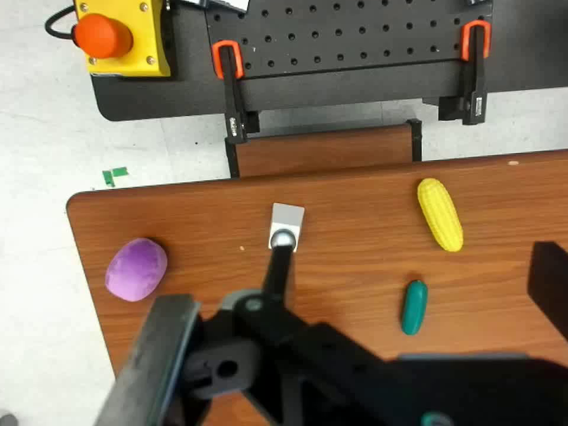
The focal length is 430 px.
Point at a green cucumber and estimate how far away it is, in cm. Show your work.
Pixel: (415, 308)
Edge pixels: (409, 335), (419, 280)
Apparent span = √((419 − 409)² + (335 − 280)²) = 56 px
Actual span ≈ 7.1 cm
Depth = focal length × actual span / apparent span = 430 × 7.1 / 56 = 54.5 cm
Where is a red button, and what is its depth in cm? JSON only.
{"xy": [103, 35], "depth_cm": 39.4}
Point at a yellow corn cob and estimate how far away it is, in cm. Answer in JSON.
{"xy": [440, 214], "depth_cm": 45.4}
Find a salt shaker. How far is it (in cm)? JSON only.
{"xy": [286, 221], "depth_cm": 45.0}
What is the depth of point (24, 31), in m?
1.085
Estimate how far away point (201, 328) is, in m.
0.110
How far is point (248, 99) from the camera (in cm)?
48.1
